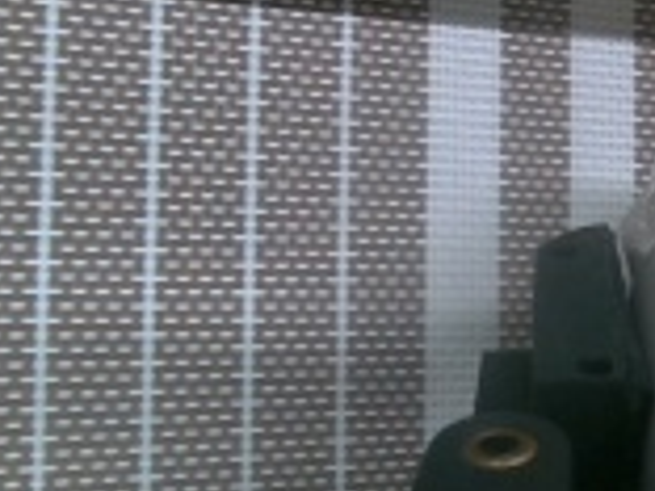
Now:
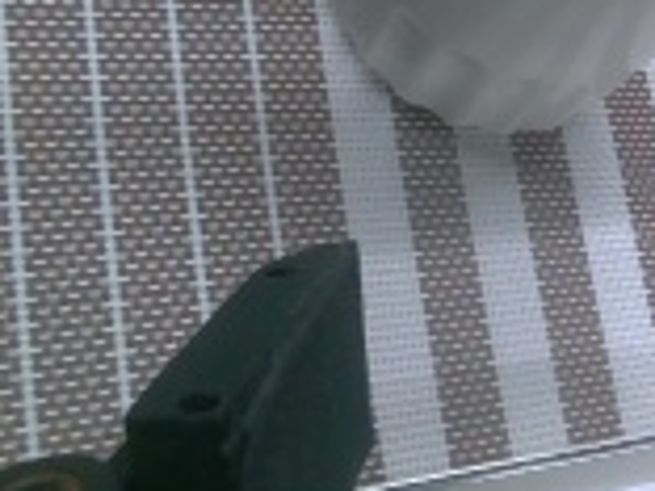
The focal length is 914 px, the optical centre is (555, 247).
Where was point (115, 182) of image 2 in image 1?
[158, 489]
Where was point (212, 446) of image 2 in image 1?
on the gripper
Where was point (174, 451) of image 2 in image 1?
on the gripper
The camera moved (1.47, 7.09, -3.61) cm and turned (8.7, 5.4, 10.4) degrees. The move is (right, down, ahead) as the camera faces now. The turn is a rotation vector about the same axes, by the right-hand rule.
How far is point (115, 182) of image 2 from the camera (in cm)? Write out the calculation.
Same point in image 1: (158, 489)
Lens distortion: small
Without the rotation = (158, 489) rotated by (-8.7, -5.4, -10.4) degrees = (93, 746)
Shift in y = 746 - 182 = 564 px
Pixels from centre = 746 - 247 = 499 px
Depth = (focal length * move down - pixels from centre * move ahead) / shift = (914 * 7.09 - 499 * (-3.61)) / 564 = (6480.26 - (-1801.39)) / 564 = 8281.65 / 564 = 14.7 cm
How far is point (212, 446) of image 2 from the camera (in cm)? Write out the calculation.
Same point in image 1: it moves with the camera, so can't triangulate
Depth by eye ≈ 6.5 cm
